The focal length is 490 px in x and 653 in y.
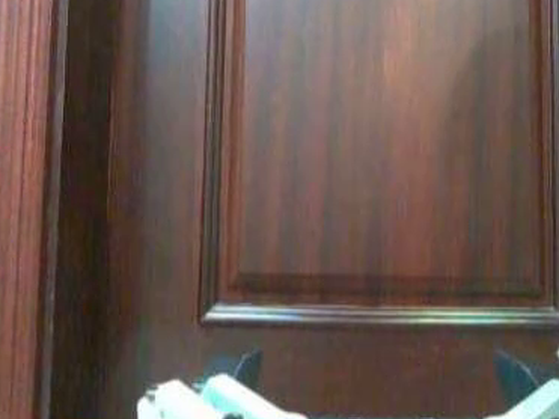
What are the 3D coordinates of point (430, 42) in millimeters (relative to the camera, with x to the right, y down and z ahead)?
(189, -156, 588)

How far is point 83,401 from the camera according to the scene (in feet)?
1.897

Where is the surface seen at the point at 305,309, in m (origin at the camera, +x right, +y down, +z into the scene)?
(0.033, 0.089, 0.585)

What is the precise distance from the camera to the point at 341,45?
0.606 meters

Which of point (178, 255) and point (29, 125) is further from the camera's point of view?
point (178, 255)

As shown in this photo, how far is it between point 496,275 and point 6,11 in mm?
575

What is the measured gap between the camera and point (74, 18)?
1.847ft

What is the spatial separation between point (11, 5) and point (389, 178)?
42.8cm

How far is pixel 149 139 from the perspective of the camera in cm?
63.0

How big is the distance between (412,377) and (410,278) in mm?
87

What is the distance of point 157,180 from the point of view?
0.625m

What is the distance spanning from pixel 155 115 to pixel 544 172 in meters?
0.479

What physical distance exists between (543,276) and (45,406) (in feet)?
1.797

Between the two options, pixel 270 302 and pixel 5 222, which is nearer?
pixel 5 222

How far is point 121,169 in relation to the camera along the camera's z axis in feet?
2.063

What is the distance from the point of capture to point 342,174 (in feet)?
1.946

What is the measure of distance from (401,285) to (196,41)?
34.0 cm

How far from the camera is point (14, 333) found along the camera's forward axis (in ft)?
1.715

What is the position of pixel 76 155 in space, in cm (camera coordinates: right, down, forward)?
(-21.5, -4.4, 56.7)

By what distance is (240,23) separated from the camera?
627 millimetres

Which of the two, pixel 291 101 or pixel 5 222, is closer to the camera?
pixel 5 222
